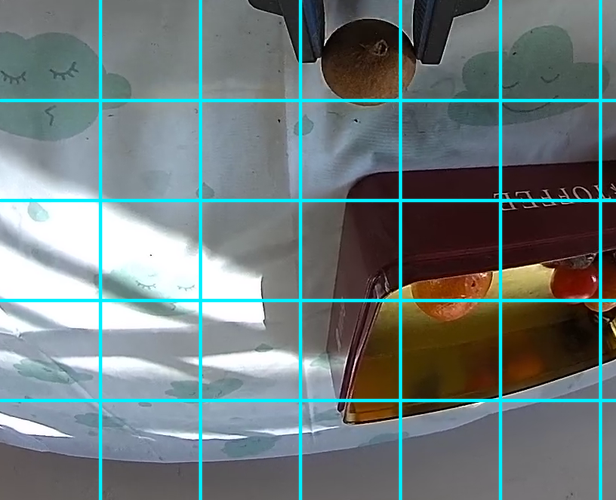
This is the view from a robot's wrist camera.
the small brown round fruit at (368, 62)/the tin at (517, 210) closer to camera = The small brown round fruit.
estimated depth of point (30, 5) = 10.9cm.
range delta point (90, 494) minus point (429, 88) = 42.5cm.
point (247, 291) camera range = 23.7cm.
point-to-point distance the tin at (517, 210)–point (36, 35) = 18.4cm.
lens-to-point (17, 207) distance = 17.4cm.
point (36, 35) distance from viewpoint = 11.7cm.
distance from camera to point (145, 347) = 27.9cm.
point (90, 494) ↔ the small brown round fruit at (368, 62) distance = 72.1cm.
